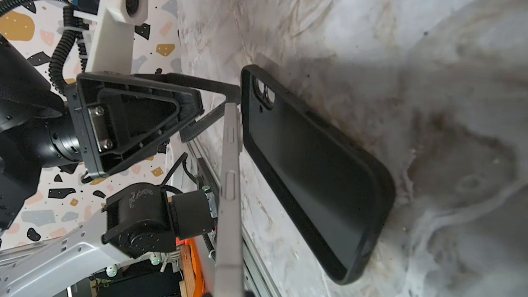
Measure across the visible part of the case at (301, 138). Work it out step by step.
True size: about 14.4 cm
Opposite edges: (254, 65), (374, 248)
Apparent size = sqrt((374 - 254)^2 + (248 - 65)^2) = 219 px
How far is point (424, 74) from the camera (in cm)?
10.1
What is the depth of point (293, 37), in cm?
17.6
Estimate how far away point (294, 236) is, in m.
0.21
